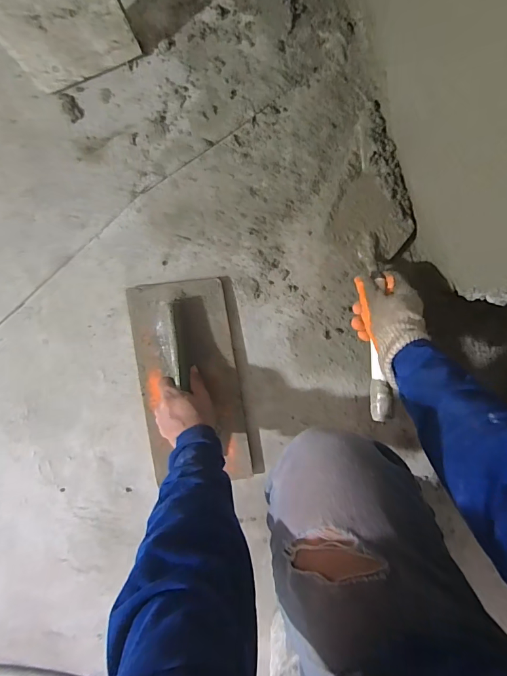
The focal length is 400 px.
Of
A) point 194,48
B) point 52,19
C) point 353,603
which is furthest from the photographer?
point 194,48

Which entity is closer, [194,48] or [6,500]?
[194,48]

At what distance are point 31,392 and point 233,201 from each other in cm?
45.6

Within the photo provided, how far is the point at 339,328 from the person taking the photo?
63.3cm

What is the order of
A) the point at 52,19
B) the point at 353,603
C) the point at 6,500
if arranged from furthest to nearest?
1. the point at 6,500
2. the point at 52,19
3. the point at 353,603

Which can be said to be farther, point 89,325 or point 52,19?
point 89,325

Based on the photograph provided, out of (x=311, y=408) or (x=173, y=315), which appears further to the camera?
(x=311, y=408)

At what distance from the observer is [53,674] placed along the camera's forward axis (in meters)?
0.760

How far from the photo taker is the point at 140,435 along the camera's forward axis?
2.158ft

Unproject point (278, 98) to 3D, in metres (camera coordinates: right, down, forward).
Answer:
(0.036, -0.346, 0.572)

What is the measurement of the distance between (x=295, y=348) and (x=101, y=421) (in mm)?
345

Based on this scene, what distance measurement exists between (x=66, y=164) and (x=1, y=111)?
11.7 cm

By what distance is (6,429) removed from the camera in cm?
66.6

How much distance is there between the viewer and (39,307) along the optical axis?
24.98 inches

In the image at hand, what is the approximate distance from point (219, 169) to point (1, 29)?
30.0 centimetres

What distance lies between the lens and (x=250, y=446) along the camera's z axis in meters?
0.659

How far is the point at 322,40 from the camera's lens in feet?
1.825

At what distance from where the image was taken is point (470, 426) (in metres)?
0.370

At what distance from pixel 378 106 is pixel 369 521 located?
53.8 centimetres

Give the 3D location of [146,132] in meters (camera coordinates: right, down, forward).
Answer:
(-0.158, -0.303, 0.584)

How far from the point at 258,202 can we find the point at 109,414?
0.420 m

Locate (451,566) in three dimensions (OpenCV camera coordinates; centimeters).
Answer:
(19.0, 21.9, 38.0)

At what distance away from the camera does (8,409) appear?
0.663 metres
